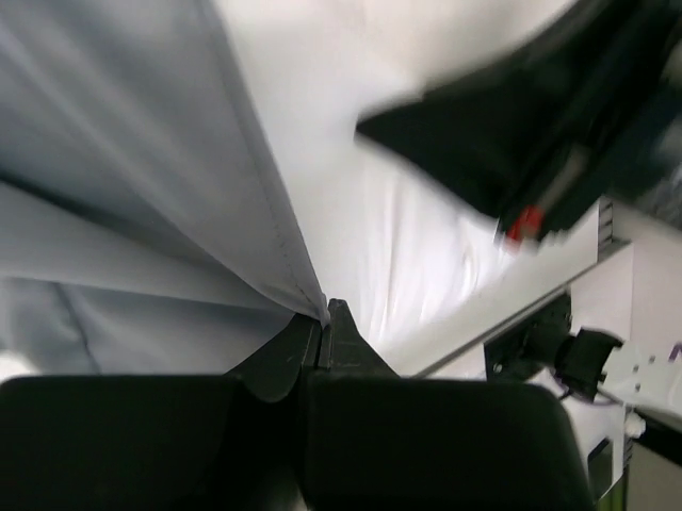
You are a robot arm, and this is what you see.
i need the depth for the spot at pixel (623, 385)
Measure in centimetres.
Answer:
about 48.7 centimetres
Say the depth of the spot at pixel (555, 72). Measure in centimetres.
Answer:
about 14.8 centimetres
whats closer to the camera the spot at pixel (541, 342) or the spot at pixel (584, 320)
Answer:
the spot at pixel (541, 342)
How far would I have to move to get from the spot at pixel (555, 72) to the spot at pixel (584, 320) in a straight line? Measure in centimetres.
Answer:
about 69.4 centimetres
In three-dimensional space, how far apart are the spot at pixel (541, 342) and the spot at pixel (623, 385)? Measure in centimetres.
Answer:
about 13.0 centimetres
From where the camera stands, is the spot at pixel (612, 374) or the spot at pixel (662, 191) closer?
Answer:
the spot at pixel (662, 191)
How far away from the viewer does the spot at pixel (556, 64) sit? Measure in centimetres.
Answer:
about 14.6 centimetres
